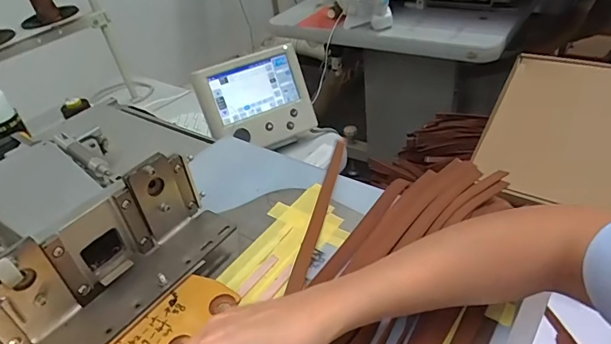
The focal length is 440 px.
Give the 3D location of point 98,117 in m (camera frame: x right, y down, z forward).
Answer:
(-0.394, -0.103, 0.827)

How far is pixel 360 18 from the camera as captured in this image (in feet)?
4.29

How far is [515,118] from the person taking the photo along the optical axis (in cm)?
95.6

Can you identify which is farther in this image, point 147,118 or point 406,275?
point 147,118

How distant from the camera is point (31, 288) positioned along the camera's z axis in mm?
360

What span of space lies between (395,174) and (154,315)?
732mm

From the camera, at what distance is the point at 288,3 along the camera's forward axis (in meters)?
2.55

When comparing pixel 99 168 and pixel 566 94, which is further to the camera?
pixel 566 94

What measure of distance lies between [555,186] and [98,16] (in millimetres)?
1202

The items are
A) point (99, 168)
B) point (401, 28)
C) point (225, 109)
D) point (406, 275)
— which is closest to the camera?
point (406, 275)

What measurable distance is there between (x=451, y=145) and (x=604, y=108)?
34.8cm

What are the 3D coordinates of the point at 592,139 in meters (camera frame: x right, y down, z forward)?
(0.699, -0.080, 1.059)

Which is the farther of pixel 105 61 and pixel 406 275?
pixel 105 61

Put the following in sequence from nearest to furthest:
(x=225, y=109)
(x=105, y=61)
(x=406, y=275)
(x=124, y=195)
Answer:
(x=406, y=275) → (x=124, y=195) → (x=225, y=109) → (x=105, y=61)

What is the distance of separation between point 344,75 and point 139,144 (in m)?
0.97

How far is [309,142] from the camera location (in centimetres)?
86.2

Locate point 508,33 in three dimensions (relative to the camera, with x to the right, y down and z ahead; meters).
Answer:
(0.570, -0.387, 1.222)

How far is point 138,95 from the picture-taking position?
1.13 m

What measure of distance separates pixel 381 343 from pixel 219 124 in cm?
52.6

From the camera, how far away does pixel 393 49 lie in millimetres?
1289

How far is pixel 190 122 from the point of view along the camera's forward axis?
0.99 metres

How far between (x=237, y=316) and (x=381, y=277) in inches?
4.33

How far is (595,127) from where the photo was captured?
103.2 centimetres
